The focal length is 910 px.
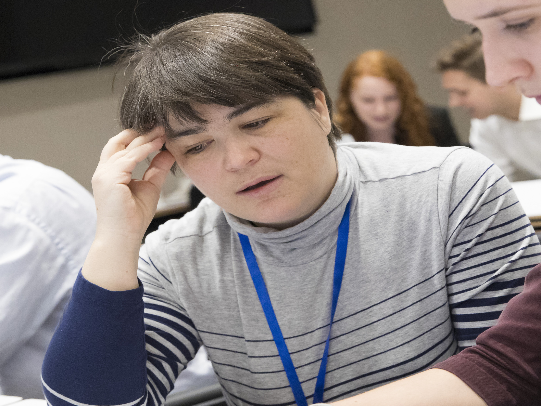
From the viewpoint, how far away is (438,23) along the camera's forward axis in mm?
5715

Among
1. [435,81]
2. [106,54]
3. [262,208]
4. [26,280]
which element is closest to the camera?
[262,208]

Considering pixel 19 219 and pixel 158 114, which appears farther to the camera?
pixel 19 219

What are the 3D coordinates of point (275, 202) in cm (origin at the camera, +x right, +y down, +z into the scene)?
(1, 0, 136)

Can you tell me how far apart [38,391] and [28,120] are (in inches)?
91.9

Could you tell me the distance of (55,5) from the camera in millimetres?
4262

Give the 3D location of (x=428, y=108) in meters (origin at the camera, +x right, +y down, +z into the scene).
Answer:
(0.79, -0.48, 4.63)

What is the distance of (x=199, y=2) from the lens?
4.69m

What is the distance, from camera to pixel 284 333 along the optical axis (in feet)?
4.65

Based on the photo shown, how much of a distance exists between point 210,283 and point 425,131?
9.95 ft

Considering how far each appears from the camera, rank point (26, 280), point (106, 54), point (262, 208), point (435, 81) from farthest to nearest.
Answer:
1. point (435, 81)
2. point (106, 54)
3. point (26, 280)
4. point (262, 208)

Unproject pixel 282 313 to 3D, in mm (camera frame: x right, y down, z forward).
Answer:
(18, 170, 1417)

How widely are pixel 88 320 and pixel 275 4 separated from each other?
3901 millimetres

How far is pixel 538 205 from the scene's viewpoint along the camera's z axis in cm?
257

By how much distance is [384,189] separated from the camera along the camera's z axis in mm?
1463

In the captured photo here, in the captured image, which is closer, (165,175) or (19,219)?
(165,175)

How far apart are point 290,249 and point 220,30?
353 mm

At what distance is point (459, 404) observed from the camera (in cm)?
109

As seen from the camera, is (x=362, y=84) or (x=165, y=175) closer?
(x=165, y=175)

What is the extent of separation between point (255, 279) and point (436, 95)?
178 inches

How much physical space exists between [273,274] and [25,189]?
35.1 inches

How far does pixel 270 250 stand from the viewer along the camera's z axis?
1431mm

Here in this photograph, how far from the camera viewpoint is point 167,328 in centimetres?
143
